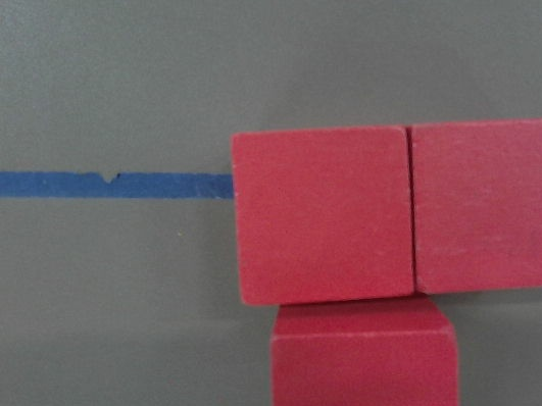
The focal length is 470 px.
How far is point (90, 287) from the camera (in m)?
0.183
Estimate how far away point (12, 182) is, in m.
0.180
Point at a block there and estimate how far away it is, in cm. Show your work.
Position in the image: (361, 362)
Edges: (272, 360), (456, 360)
Size in the image = 456 - 272 = 184 px
Physical size ~ 5.0 cm
Depth = focal length * physical size / size in the image = 470 * 5.0 / 184 = 12.8 cm
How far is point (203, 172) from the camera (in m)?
0.183
